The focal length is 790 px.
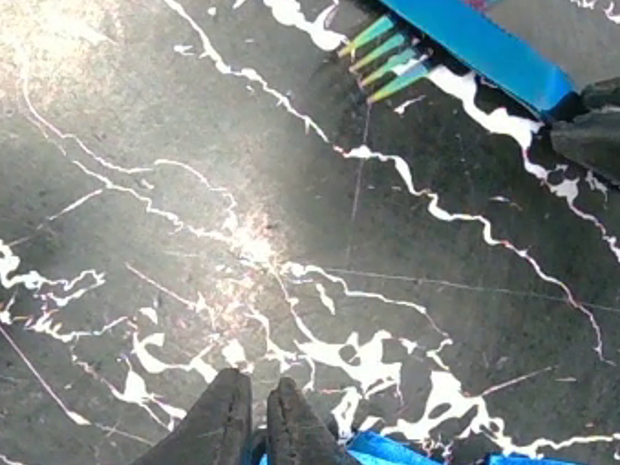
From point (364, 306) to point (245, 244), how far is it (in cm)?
4.8

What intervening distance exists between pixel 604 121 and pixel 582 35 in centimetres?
4.8

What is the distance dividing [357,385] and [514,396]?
0.07 metres

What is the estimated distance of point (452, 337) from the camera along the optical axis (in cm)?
28.6

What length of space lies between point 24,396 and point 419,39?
170mm

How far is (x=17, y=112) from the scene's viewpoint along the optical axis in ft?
0.74

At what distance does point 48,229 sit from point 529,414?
0.19 metres

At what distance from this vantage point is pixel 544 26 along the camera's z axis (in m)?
0.29

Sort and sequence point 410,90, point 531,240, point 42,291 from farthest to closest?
1. point 531,240
2. point 410,90
3. point 42,291

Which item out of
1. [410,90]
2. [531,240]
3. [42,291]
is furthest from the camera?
[531,240]

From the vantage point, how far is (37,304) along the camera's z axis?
232 millimetres

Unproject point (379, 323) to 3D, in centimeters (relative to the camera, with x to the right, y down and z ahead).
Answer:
(2.4, 3.2, 27.5)

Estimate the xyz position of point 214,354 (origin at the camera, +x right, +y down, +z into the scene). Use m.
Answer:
(-0.031, 0.040, 0.254)

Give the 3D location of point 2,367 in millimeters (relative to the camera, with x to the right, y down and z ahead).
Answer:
(-92, 40, 230)

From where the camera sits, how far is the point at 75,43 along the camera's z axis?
229 millimetres

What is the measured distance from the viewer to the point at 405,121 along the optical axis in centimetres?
27.0

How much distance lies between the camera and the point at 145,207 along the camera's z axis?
241mm

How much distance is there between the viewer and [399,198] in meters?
0.27

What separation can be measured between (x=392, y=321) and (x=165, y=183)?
0.09 m

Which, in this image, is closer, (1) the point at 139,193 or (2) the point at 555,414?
(1) the point at 139,193

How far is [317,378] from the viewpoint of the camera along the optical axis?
26.8 centimetres

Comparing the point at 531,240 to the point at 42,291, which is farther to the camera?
the point at 531,240
